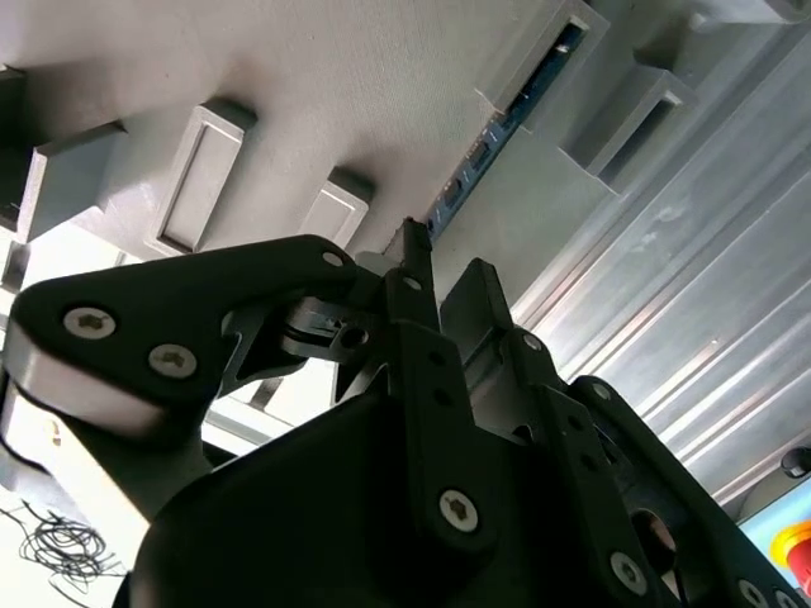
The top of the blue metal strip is 0.025 m above the table.
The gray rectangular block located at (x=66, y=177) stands 0.037 m high.
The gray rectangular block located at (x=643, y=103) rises 0.026 m from the table.
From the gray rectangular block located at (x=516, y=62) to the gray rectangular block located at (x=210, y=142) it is 0.102 m.
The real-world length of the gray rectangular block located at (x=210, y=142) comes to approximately 0.060 m.
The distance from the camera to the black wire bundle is 1.502 m.
